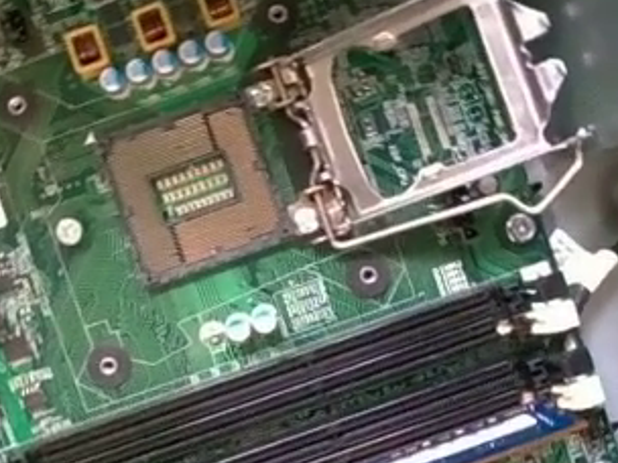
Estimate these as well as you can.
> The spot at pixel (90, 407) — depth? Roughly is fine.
about 215 millimeters
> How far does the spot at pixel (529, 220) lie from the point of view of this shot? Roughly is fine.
about 221 millimeters
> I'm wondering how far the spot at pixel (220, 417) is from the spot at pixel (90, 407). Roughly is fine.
about 37 millimeters
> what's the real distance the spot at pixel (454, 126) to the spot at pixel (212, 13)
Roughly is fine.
about 72 millimeters
